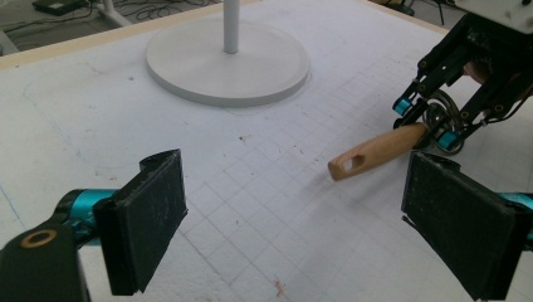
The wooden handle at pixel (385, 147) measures 2.3 cm across.
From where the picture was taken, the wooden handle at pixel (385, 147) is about 23.7 cm away.
